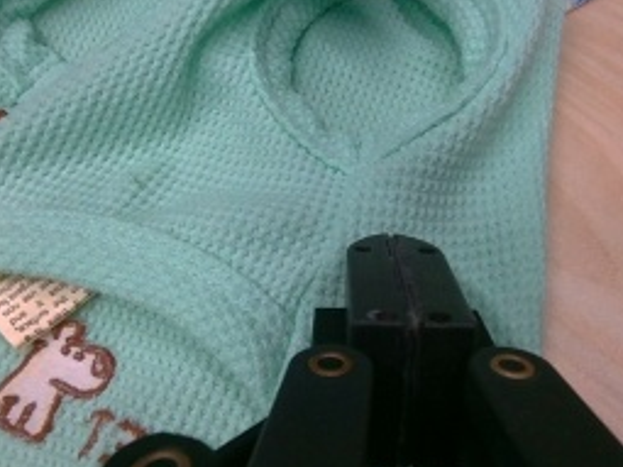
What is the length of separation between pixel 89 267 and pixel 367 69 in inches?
3.04

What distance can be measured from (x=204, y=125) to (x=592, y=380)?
98 mm

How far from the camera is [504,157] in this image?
10.7 centimetres

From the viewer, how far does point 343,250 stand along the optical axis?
0.316 ft

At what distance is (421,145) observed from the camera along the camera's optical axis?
0.101 meters

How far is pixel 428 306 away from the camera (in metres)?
0.074

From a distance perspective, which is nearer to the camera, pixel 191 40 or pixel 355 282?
pixel 355 282

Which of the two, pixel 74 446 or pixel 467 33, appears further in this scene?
pixel 467 33

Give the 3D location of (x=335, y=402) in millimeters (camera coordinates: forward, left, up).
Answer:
(62, -3, -20)

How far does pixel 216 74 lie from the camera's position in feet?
0.394

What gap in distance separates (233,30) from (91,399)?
8.3 cm

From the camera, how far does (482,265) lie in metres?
0.095

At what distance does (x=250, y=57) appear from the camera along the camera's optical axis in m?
0.118

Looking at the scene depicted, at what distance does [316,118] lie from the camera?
0.117 metres

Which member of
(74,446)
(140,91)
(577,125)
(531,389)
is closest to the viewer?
(531,389)

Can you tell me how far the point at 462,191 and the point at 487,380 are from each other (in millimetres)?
47

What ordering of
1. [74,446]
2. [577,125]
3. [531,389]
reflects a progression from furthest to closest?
1. [577,125]
2. [74,446]
3. [531,389]

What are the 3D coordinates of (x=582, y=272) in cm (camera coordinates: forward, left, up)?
(11.6, -6.1, -0.9)

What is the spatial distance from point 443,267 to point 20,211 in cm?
7.6

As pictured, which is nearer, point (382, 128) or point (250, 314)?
point (250, 314)

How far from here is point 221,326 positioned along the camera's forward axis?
0.287ft

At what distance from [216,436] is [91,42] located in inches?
4.32

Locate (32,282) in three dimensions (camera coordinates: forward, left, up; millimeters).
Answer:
(97, 50, -9)
